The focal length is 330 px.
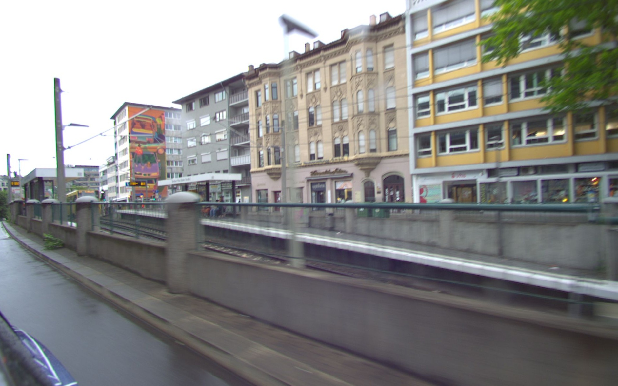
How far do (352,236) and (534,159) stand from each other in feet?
52.3

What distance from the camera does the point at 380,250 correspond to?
1199cm

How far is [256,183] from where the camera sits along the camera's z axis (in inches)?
1620

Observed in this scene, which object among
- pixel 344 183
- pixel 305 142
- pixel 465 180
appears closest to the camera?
pixel 465 180

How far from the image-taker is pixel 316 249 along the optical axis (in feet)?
49.7

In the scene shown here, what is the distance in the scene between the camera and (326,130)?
112 ft

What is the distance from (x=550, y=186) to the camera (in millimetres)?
22830

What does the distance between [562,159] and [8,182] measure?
47829 millimetres

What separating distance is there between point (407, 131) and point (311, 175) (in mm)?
11155

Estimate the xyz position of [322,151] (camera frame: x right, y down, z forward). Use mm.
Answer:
(1476, -4254, 34878)

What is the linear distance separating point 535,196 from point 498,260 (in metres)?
16.3

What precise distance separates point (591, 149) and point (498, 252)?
52.0ft

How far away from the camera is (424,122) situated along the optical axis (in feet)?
91.7

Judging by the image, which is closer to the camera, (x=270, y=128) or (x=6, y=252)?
(x=6, y=252)

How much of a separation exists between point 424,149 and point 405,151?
165 cm

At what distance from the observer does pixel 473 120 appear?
2505cm

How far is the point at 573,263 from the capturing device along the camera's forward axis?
33.3 ft

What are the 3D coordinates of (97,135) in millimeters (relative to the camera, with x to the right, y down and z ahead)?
(-8160, -2170, 12482)

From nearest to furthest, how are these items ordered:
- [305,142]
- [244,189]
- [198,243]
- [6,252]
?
[6,252]
[198,243]
[305,142]
[244,189]

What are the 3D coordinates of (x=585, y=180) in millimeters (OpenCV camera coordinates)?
(18471, -845, 22216)

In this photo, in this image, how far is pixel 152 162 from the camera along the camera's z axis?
73.4 m

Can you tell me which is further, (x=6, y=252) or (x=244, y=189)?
(x=244, y=189)

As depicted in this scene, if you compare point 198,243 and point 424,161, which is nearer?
point 198,243
